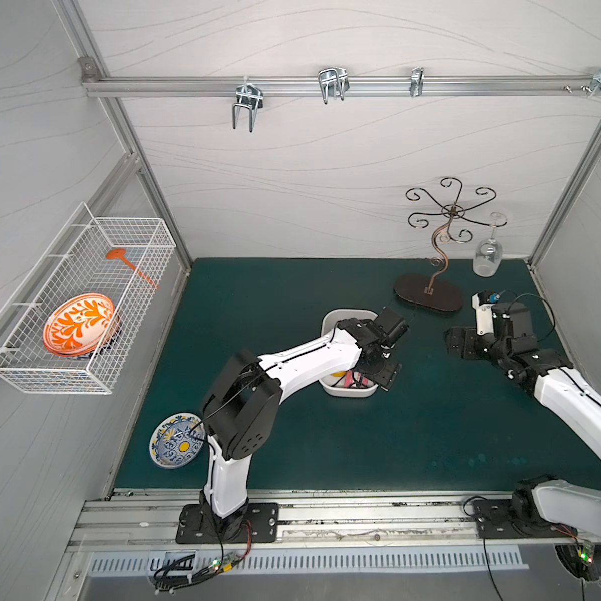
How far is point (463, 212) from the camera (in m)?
0.905
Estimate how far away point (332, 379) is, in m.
0.954
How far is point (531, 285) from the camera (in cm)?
119.4
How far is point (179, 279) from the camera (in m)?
1.225
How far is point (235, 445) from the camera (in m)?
0.479
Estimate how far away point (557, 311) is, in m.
1.169
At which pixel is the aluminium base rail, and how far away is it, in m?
(500, 513), 0.752 m
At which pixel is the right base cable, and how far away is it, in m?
(480, 497), 0.752 m
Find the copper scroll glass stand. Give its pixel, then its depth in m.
(415, 290), 1.136 m
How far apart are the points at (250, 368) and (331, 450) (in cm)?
43.5
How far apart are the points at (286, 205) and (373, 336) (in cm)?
61.3
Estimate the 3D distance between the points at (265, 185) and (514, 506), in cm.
97.2
